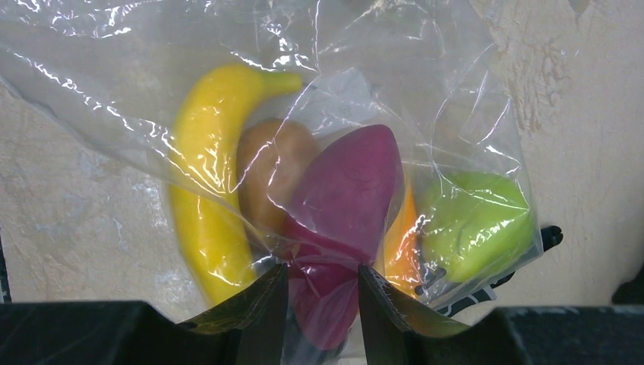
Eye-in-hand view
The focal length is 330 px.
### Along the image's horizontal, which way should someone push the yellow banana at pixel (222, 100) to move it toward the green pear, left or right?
right

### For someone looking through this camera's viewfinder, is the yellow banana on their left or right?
left

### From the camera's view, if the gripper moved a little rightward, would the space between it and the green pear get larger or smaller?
smaller

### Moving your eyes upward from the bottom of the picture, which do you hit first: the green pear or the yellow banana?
the green pear

